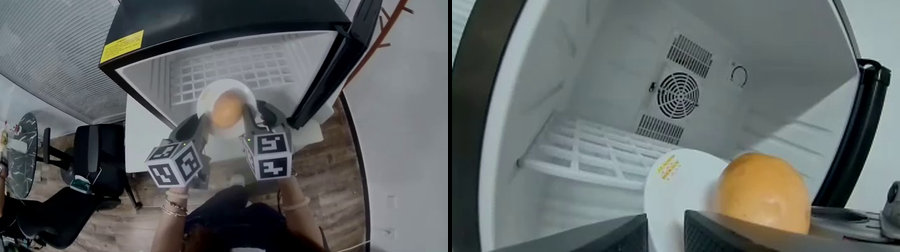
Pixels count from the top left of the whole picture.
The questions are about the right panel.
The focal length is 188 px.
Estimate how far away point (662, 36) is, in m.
0.286
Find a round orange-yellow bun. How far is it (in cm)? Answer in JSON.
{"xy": [764, 194], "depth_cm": 11.6}
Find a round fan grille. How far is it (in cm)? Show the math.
Pixel: (678, 96)
Endpoints: (673, 119), (682, 72)
Size in the image = √((682 - 673)² + (119 - 72)²) = 48 px
Actual size ≈ 8.0 cm
Distance = focal length × actual size / size in the image = 188 × 8.0 / 48 = 31.3 cm
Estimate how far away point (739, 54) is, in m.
0.359
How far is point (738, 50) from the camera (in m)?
0.353
